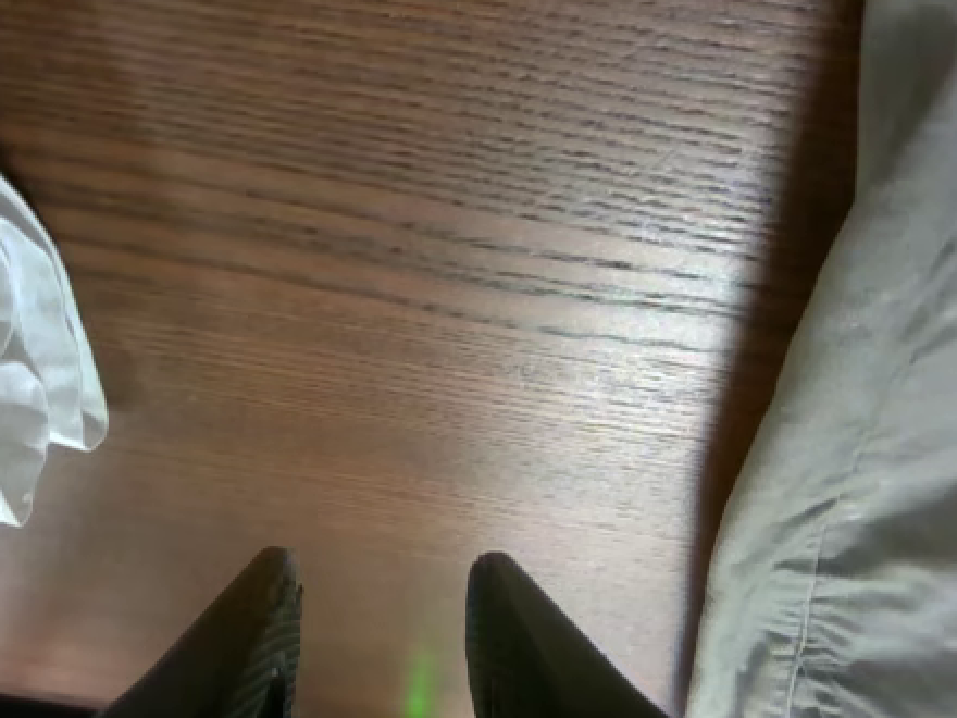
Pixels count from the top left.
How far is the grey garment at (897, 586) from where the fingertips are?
17.2 cm

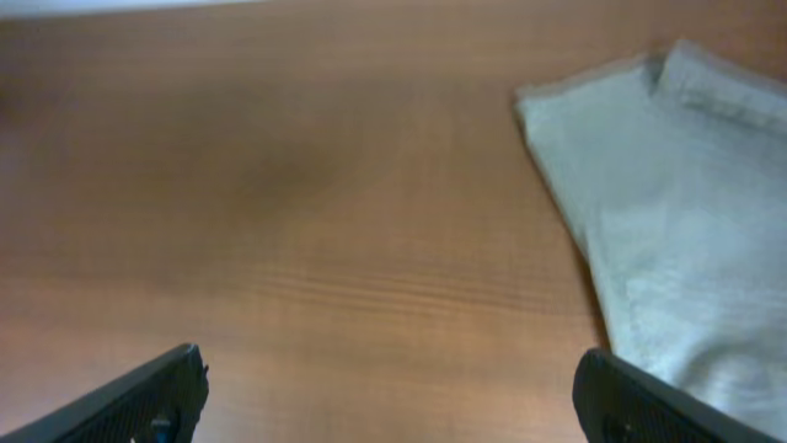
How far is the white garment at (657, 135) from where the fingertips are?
41.2 cm

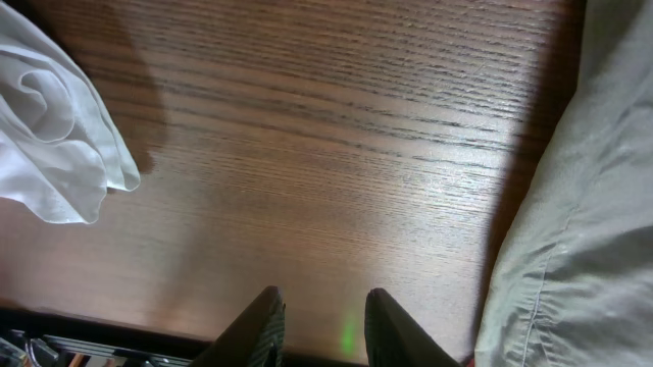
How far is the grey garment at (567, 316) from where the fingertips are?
18.8 cm

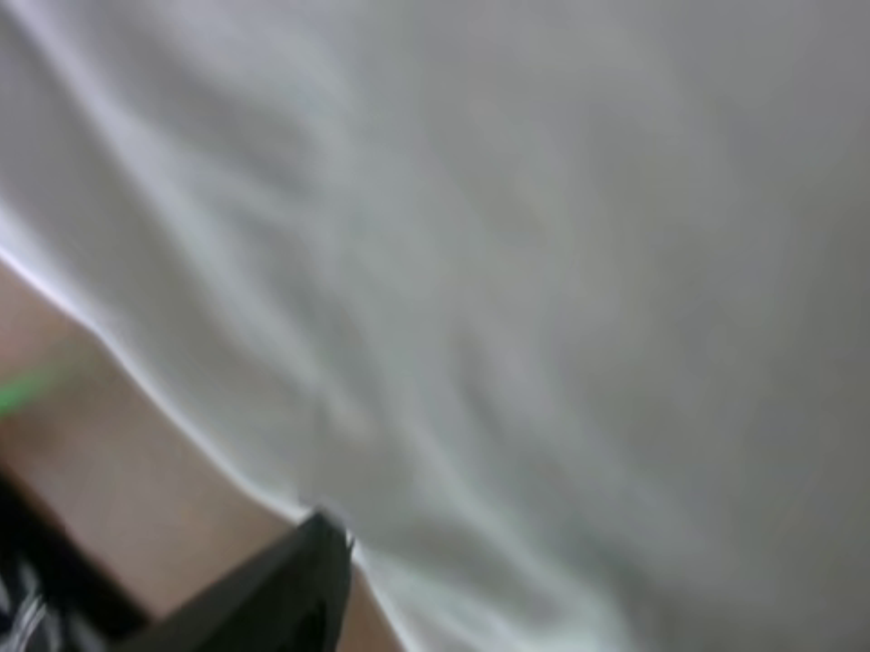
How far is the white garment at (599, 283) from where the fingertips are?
4.3 cm

